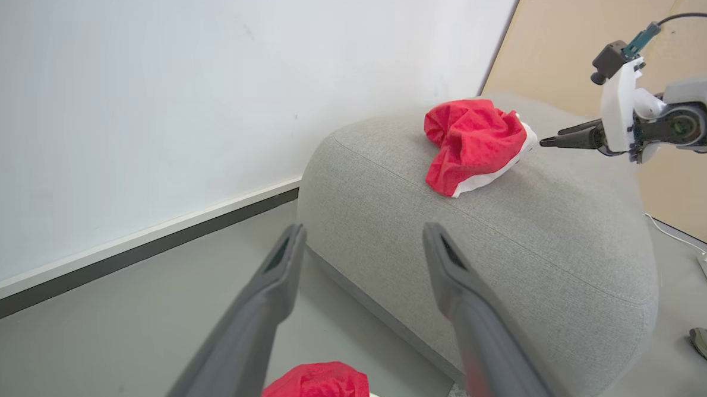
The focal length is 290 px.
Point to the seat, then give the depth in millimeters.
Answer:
[541,249], 343 millimeters

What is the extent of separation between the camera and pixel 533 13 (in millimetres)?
1246

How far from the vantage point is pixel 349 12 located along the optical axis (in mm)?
696

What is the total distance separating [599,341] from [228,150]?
27.49 inches

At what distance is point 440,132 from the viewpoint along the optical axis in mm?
451

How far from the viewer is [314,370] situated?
341mm

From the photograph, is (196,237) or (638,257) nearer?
(638,257)

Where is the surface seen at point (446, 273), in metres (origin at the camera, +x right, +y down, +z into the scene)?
(0.027, 0.022, 0.083)

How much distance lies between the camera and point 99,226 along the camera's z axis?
50.7 centimetres

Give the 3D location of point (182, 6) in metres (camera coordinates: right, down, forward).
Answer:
(-0.265, -0.299, 0.448)

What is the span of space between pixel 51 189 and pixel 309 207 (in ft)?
1.31

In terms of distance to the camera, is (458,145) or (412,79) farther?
(412,79)

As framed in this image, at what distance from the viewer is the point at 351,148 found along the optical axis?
1.584ft

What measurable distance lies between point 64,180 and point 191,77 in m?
0.26

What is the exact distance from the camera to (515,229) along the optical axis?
1.185 feet

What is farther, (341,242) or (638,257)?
(341,242)

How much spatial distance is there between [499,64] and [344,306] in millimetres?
1396

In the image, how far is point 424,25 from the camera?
0.94 meters
